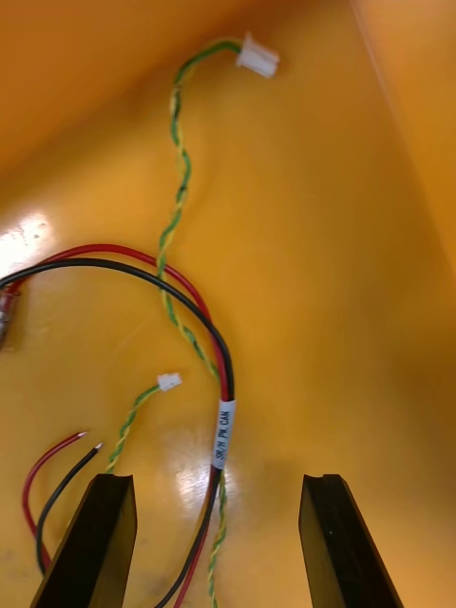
range to the spot at (326, 227) = 10cm.
dist the spot at (326, 227) to the spot at (47, 465) = 11cm.
range the spot at (66, 372) to the spot at (246, 585) = 10cm.
the spot at (47, 465) z distance from camera = 12cm.
